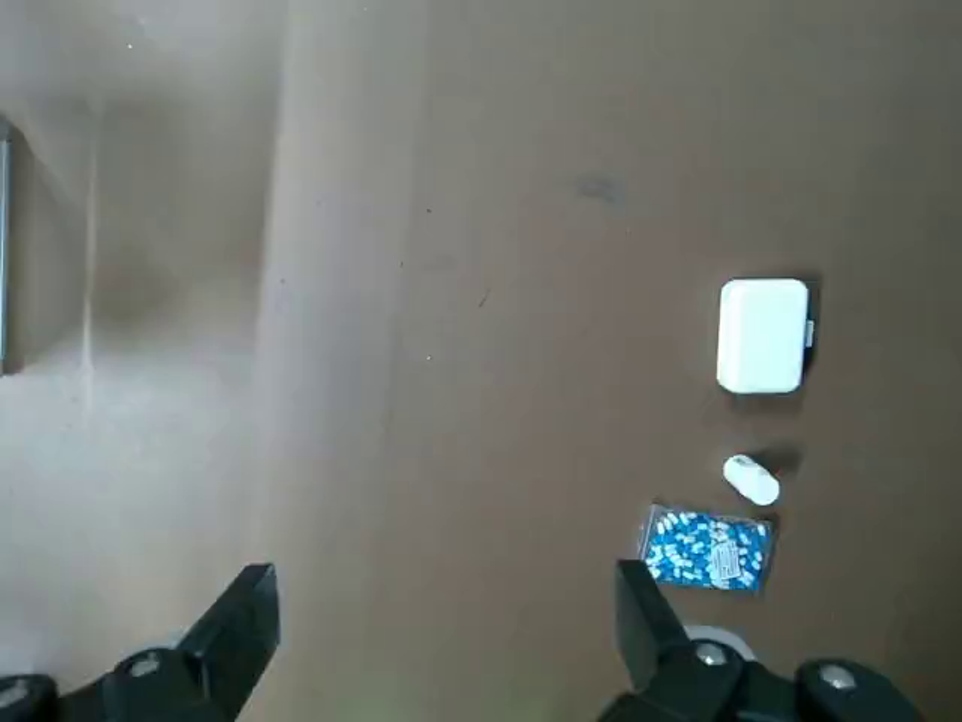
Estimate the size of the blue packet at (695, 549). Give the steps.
Real size ≈ 14.0 cm
Edges: (641, 541), (769, 560)
Size in the image = sqrt((769 - 641)^2 + (560 - 541)^2) = 129 px
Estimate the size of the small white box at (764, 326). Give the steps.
Real size ≈ 10.8 cm
Edges: (764, 279), (764, 393)
Size in the image = 393 - 279 = 114 px
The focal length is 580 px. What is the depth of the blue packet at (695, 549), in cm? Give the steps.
Depth = focal length * real size / size in the image = 580 * 14.0 / 129 = 62.9 cm
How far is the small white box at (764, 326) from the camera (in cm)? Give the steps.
Depth = focal length * real size / size in the image = 580 * 10.8 / 114 = 54.9 cm
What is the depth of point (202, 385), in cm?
57.5
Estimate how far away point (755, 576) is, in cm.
61.8
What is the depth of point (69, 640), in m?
0.623
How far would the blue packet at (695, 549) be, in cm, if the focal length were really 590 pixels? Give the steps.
Depth = focal length * real size / size in the image = 590 * 14.0 / 129 = 64.0 cm
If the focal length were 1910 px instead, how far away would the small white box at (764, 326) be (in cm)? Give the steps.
Depth = focal length * real size / size in the image = 1910 * 10.8 / 114 = 180.9 cm
